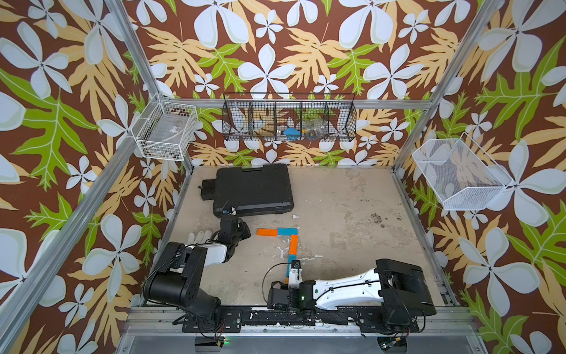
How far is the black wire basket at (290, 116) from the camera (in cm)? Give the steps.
Actual size ≈ 21.4 cm
Endpoints: (290, 93), (290, 140)
Apparent size = 140 − 93 = 47 px
Focal length ≈ 220 px
Depth = focal length × actual size ÷ apparent size = 220 × 21.4 ÷ 47 = 100.2 cm
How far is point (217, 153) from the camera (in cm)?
119.8
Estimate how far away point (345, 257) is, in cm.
90.9
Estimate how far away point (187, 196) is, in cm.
111.2
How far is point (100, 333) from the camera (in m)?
0.644
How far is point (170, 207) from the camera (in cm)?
108.6
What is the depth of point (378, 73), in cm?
86.6
